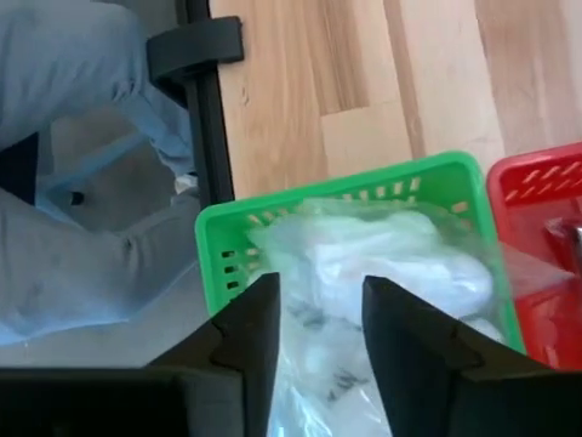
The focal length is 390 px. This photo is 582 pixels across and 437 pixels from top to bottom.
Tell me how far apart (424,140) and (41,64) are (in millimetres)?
627

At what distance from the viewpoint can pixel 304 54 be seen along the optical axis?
0.712ft

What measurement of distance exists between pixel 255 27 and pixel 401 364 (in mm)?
205

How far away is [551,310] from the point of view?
7.17 inches

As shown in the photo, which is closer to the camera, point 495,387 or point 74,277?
point 495,387

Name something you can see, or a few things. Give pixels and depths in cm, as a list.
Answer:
- green basket (229, 231): 17.0 cm

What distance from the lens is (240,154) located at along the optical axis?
22.0cm

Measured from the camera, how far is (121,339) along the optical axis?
43.27 inches

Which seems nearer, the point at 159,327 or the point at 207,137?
the point at 207,137

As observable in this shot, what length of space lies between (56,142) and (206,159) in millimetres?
1152

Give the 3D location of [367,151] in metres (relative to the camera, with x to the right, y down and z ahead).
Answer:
(0.040, -0.035, 0.207)

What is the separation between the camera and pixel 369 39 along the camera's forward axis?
21.0cm

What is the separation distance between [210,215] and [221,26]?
0.125 m

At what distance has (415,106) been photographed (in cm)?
20.3

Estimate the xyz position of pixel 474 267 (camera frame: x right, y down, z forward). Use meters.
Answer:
(0.061, 0.016, 0.130)

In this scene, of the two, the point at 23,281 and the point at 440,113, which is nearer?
the point at 440,113

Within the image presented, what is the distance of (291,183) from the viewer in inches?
8.40

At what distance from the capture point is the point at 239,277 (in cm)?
17.5
